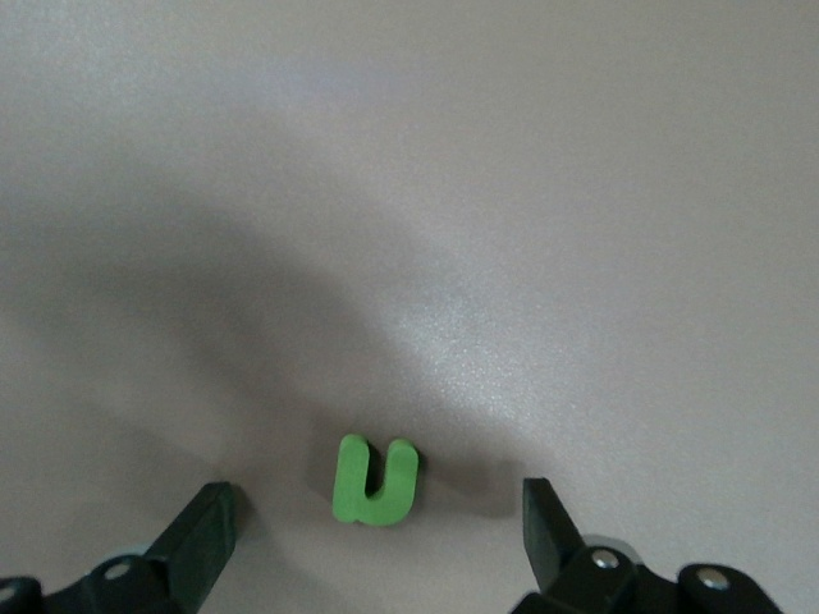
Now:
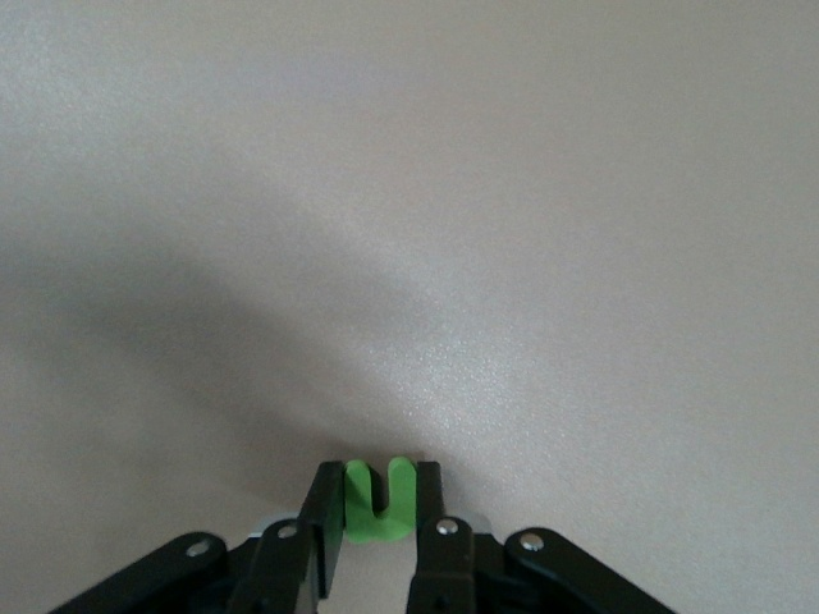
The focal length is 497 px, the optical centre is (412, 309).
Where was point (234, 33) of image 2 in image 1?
out of view
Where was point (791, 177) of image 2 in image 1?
out of view
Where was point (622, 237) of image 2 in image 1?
[731, 215]
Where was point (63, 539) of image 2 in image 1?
[134, 484]
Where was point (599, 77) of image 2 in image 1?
[724, 37]
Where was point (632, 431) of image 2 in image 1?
[721, 423]
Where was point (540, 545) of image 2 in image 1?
on the gripper
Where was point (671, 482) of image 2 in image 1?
[756, 479]
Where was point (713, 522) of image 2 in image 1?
[797, 525]
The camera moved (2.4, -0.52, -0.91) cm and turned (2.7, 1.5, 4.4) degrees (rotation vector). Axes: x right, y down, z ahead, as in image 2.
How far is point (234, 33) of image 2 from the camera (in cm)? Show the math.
Match in image 1: out of view, so can't triangulate
Depth by eye ≈ 15.7 cm
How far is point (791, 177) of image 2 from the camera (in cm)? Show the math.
Match in image 1: out of view, so can't triangulate
Depth by eye ≈ 18.6 cm
